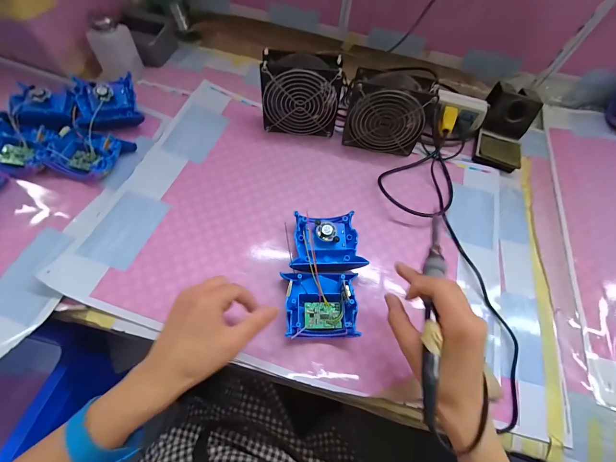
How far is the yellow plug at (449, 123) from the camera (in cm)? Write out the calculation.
Endpoints: (453, 106), (443, 135)
Real size ≈ 5.3 cm
Apparent size = sqrt((453 - 443)^2 + (135 - 106)^2) = 31 px
Focal length ≈ 290 px
Depth = focal length * real size / apparent size = 290 * 5.3 / 31 = 49.6 cm
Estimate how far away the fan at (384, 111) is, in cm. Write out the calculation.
Endpoints: (349, 100), (433, 114)
Real size ≈ 13.5 cm
Apparent size = sqrt((433 - 349)^2 + (114 - 100)^2) = 85 px
Depth = focal length * real size / apparent size = 290 * 13.5 / 85 = 46.1 cm
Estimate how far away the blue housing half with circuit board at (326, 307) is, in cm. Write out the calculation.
Endpoints: (285, 305), (357, 305)
Real size ≈ 8.6 cm
Apparent size = 357 - 285 = 72 px
Depth = focal length * real size / apparent size = 290 * 8.6 / 72 = 34.6 cm
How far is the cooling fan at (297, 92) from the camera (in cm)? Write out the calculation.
Endpoints: (302, 51), (302, 134)
Real size ≈ 13.2 cm
Apparent size = 134 - 51 = 83 px
Depth = focal length * real size / apparent size = 290 * 13.2 / 83 = 46.1 cm
